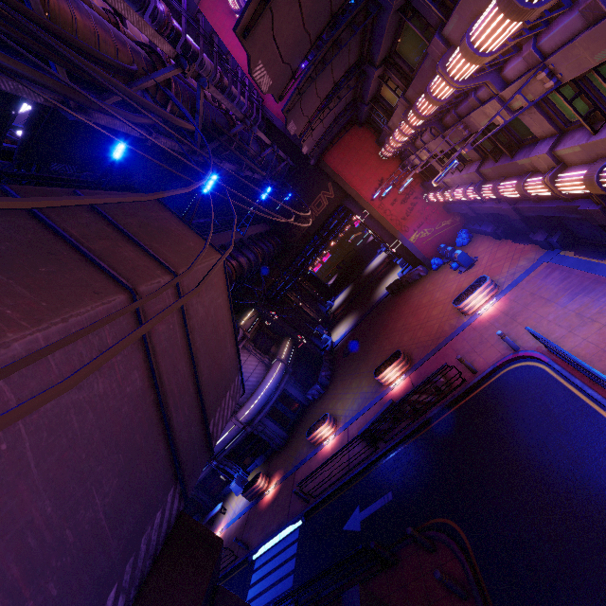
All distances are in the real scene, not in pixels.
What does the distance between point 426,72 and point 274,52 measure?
6332mm

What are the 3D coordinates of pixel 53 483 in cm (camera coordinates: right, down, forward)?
(-307, 222, 372)

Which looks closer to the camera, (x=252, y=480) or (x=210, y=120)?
(x=210, y=120)

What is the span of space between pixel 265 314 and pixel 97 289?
2559 centimetres

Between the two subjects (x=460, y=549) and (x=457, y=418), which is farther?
(x=457, y=418)

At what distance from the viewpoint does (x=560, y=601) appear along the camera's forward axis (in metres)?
6.67

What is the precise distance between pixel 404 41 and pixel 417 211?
45.3 feet

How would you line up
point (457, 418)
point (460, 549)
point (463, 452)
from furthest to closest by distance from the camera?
point (457, 418) > point (463, 452) > point (460, 549)

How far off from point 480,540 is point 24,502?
35.6ft

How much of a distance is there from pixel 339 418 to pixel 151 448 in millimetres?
16213

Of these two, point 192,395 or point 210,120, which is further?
point 210,120

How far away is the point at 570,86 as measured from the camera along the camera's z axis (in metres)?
7.40

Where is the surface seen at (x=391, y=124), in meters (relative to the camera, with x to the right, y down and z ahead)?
(5.07, -10.22, 17.34)

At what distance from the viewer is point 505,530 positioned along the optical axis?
8414 mm

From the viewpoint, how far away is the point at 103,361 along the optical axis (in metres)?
1.05

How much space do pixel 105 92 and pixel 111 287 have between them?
14.3ft

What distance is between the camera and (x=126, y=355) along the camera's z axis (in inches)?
199

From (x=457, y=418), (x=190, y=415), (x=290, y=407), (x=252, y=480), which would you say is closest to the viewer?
(x=190, y=415)

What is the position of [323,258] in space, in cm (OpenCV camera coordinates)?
(524, -1133, 7794)

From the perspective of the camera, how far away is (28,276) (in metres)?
4.09

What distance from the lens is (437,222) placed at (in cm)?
2397

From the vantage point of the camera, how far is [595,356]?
31.2 feet

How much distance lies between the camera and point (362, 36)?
11.2 meters
